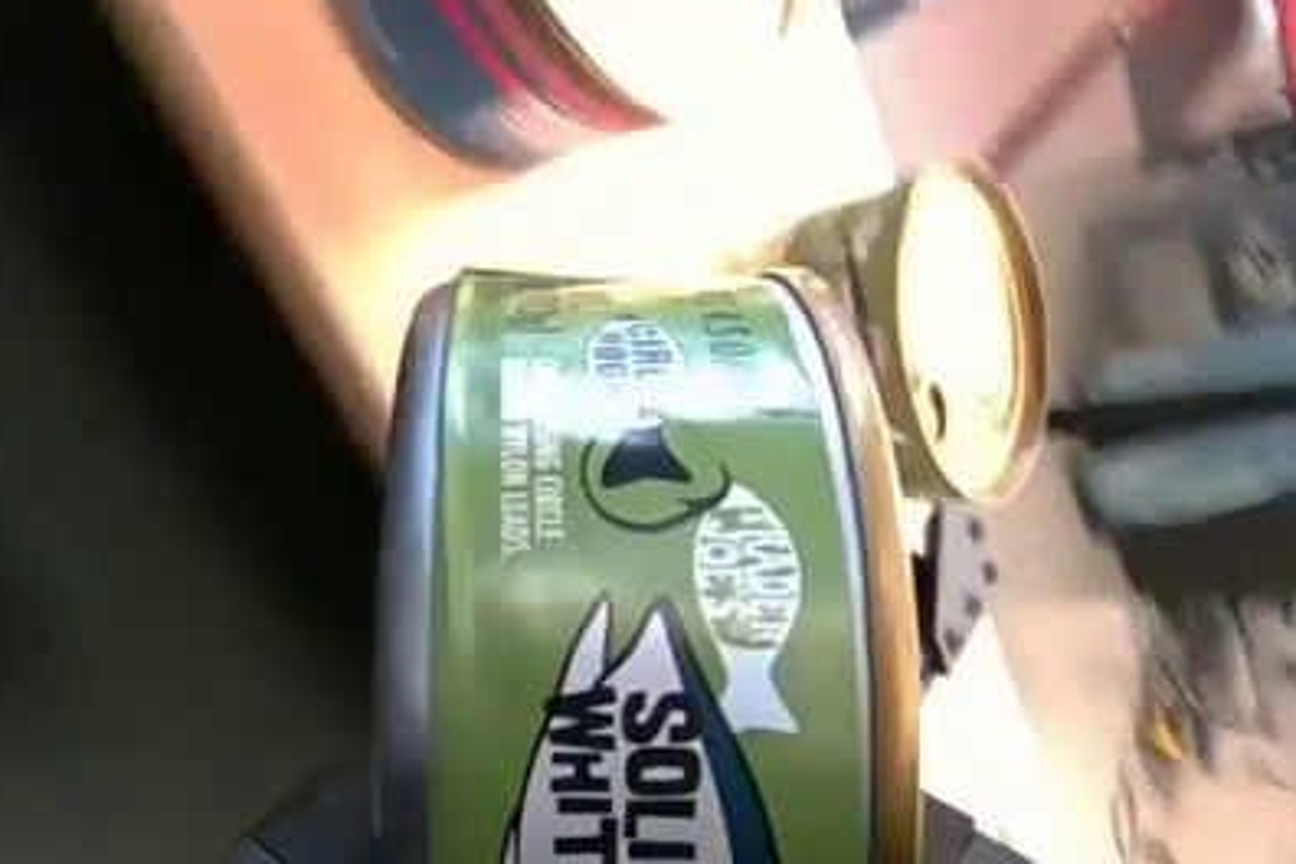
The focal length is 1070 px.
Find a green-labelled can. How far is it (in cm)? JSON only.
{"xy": [633, 630], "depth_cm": 6.6}
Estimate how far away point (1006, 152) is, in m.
2.546
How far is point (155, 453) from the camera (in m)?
0.205
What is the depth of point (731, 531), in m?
0.068
